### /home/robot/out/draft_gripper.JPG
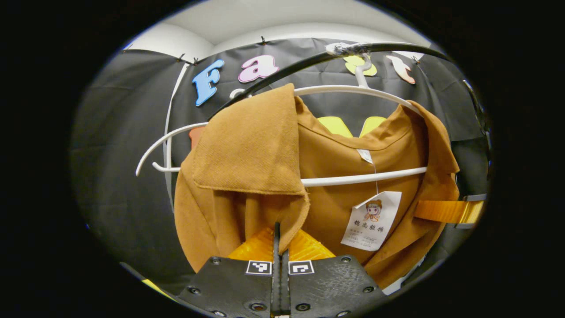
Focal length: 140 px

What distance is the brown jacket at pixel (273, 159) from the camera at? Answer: 7.9 cm
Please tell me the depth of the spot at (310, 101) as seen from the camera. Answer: 54.5 cm
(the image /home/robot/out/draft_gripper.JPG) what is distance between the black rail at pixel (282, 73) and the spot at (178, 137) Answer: 73.2 cm
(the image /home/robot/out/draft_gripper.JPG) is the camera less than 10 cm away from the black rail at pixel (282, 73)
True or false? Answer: false
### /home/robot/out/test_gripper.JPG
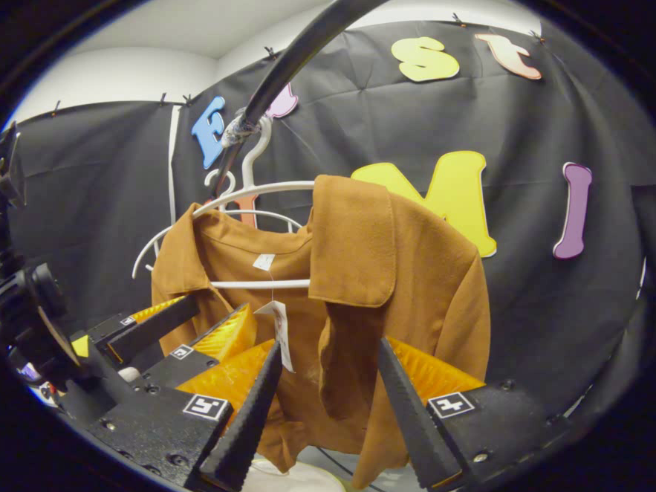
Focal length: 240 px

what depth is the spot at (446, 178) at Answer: 51.1 cm
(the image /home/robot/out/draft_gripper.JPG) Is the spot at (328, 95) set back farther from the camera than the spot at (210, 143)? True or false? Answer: true
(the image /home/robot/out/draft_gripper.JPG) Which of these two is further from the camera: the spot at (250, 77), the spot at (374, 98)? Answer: the spot at (250, 77)
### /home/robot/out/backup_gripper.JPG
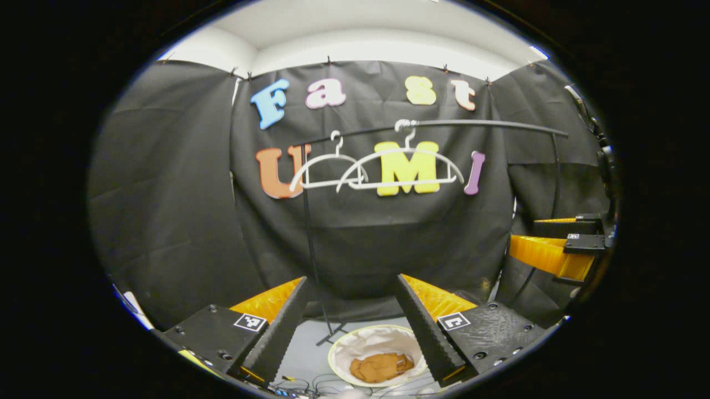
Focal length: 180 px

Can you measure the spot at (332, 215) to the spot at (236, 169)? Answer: 60.8 cm
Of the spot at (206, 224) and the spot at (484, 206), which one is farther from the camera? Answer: the spot at (484, 206)
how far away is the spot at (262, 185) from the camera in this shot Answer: 86.1 cm
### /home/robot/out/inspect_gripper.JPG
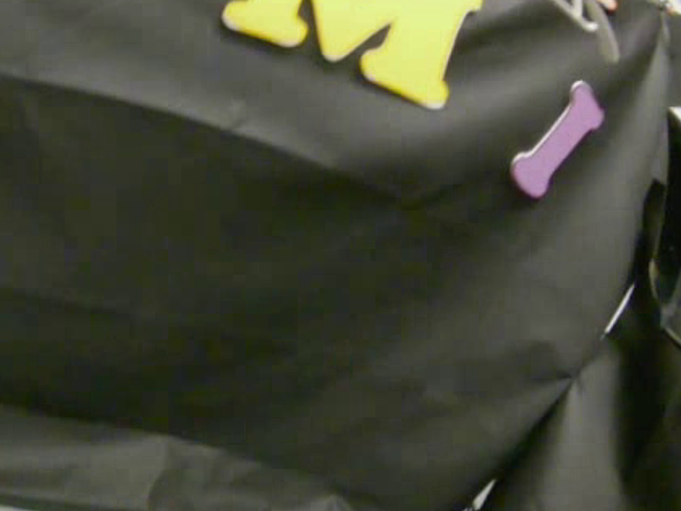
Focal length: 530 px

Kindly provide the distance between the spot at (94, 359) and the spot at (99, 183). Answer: 32.4 cm
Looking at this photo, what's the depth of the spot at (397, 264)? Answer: 85.9 cm
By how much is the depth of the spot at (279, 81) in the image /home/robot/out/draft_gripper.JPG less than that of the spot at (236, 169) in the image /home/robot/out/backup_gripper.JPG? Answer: 24.0 cm
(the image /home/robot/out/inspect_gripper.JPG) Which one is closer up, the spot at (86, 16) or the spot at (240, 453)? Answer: the spot at (86, 16)
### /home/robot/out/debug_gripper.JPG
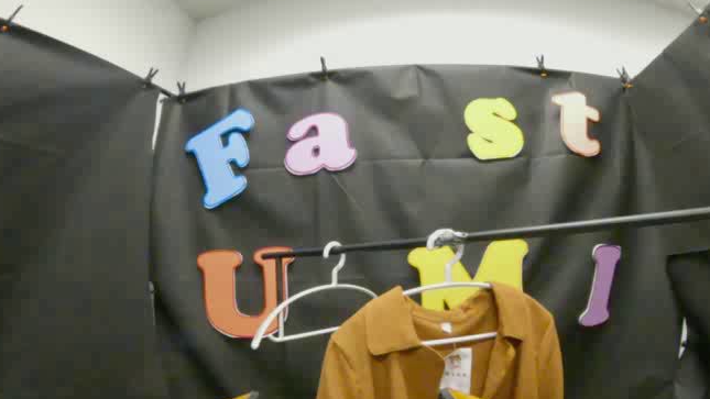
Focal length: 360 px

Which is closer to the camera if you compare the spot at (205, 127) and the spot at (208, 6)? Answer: the spot at (205, 127)
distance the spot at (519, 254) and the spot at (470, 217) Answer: 18.5 cm
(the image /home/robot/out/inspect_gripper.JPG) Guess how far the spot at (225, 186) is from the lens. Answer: 70.1 cm
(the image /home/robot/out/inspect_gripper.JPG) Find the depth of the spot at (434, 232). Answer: 86.1 cm
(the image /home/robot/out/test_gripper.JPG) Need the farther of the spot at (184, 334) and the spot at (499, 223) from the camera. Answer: the spot at (499, 223)
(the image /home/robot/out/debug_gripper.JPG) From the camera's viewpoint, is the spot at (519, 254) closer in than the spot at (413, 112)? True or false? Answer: true
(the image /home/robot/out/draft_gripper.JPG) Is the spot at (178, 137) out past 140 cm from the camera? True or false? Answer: false
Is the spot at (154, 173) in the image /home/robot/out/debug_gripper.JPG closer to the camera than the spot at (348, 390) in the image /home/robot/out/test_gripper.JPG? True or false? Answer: false
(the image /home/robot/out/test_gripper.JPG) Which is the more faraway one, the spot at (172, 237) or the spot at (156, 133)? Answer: the spot at (156, 133)
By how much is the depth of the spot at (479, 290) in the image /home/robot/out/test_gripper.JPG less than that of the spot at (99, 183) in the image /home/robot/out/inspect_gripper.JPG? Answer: 47.8 cm
